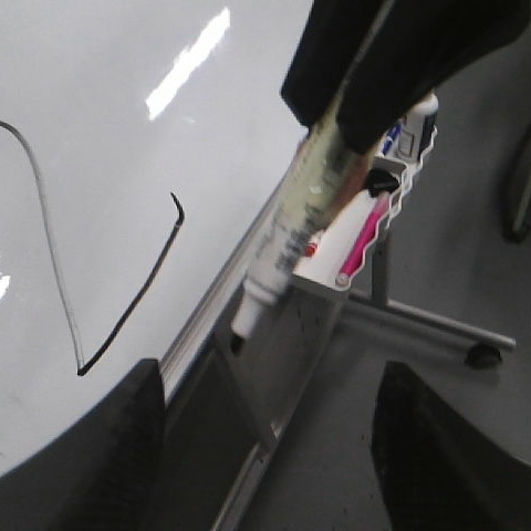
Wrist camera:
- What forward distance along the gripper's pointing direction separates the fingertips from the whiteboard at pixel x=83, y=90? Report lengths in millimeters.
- Around 266 mm forward.
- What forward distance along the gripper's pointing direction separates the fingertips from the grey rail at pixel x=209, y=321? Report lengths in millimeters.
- Around 227 mm forward.
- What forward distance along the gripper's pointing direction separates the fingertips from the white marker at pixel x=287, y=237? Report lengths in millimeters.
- Around 75 mm forward.
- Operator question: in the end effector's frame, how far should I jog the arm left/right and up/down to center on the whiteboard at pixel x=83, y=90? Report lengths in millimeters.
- Shift 115 mm left and 41 mm up.
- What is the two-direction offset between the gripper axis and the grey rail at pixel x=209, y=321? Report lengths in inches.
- Move the gripper 1.5 in left and 4.1 in down.
